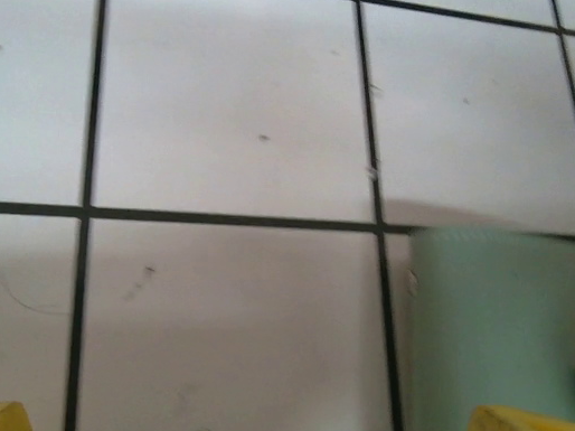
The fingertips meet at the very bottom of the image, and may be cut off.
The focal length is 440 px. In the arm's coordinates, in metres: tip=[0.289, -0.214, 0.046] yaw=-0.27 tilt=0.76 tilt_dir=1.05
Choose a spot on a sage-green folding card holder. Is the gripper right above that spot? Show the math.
Sage-green folding card holder: at (506, 306)
Where the gripper would land: (216, 414)
Gap right in the picture ≈ 0.076 m
Gap up in the picture ≈ 0.029 m
Picture right, in the arm's axes = (cos(yaw), sin(yaw)) = (cos(-0.27), sin(-0.27)) = (0.964, -0.267)
Picture up, in the arm's axes = (-sin(yaw), cos(yaw)) = (0.267, 0.964)
Move = gap right × picture right + gap up × picture up = 0.076 × (0.964, -0.267) + 0.029 × (0.267, 0.964) = (0.081, 0.008) m
Goal = tip + move = (0.289, -0.214) + (0.081, 0.008) = (0.370, -0.206) m
Distance to move = √(0.081² + 0.008²) = 0.081 m
Lined up (within 0.02 m)? 0.081 ≥ 0.02, so no
